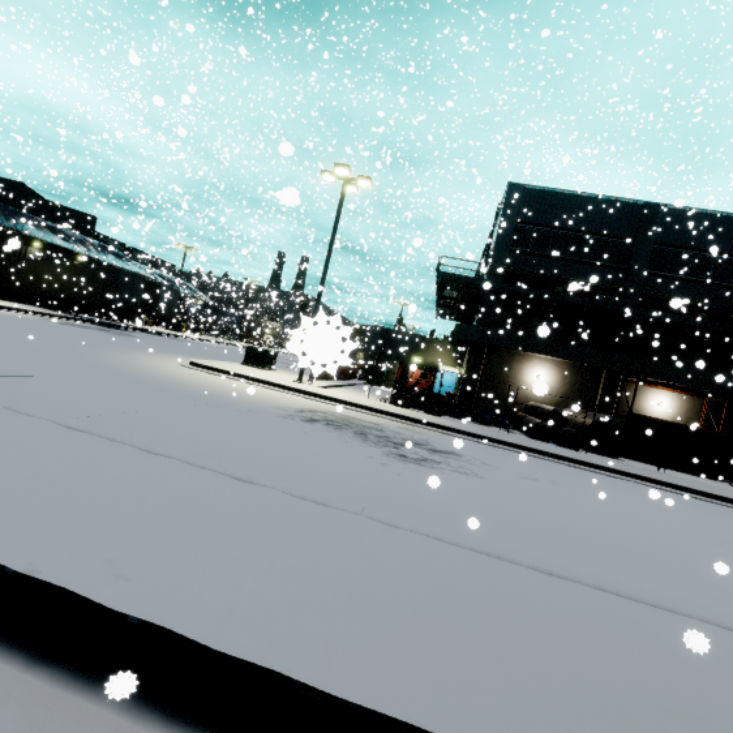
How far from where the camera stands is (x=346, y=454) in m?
8.66

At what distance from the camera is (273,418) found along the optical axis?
10.8 metres

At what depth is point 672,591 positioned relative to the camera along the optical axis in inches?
213

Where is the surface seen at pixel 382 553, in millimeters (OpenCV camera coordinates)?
(145, 1722, 3868)

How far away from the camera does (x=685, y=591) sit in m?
5.52

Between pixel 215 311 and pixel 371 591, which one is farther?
pixel 215 311

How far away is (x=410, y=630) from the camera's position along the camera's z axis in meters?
2.82

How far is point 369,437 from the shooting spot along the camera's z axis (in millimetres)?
11244

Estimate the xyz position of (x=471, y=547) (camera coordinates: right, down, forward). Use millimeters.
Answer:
(1108, 1917, 4475)

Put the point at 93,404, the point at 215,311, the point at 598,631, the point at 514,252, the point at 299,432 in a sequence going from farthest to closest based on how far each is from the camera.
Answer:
1. the point at 215,311
2. the point at 514,252
3. the point at 299,432
4. the point at 93,404
5. the point at 598,631

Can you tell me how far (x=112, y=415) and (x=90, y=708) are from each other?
608 centimetres

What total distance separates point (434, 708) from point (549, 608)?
1848mm

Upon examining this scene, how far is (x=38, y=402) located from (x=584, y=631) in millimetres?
8415

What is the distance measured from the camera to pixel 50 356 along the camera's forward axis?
12.2 meters

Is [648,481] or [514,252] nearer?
[648,481]

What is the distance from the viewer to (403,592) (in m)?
3.31

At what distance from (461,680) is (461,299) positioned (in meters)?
29.9

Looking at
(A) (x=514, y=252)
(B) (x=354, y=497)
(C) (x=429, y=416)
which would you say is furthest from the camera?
(A) (x=514, y=252)

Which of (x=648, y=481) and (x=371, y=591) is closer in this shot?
(x=371, y=591)

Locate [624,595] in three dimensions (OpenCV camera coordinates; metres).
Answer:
(2.55, 2.27, 4.22)

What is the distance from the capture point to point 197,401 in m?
10.7

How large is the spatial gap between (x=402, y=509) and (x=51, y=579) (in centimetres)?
440

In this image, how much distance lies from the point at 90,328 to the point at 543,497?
28.9 metres
